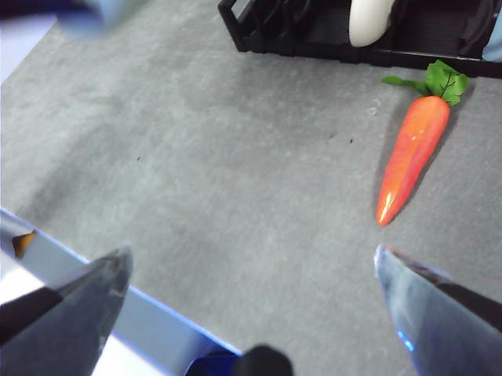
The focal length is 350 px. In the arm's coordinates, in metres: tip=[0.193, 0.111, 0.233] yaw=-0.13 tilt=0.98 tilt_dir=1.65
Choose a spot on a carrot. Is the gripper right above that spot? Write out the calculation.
Carrot: pixel (443, 86)
Where the gripper would land: (329, 348)
Gap right in the picture ≈ 0.147 m
Gap up in the picture ≈ 0.238 m
Picture right, in the arm's axes = (cos(yaw), sin(yaw)) = (cos(-0.13), sin(-0.13)) = (0.992, -0.130)
Picture up, in the arm's axes = (-sin(yaw), cos(yaw)) = (0.130, 0.992)
Move = gap right * picture right + gap up * picture up = 0.147 * (0.992, -0.130) + 0.238 * (0.130, 0.992) = (0.177, 0.217) m
Target = tip + move = (0.193, 0.111) + (0.177, 0.217) = (0.370, 0.328) m
Length of the move = sqrt(0.177^2 + 0.217^2) = 0.280 m
Lined up (within 0.02 m)? 0.280 >= 0.02, so no
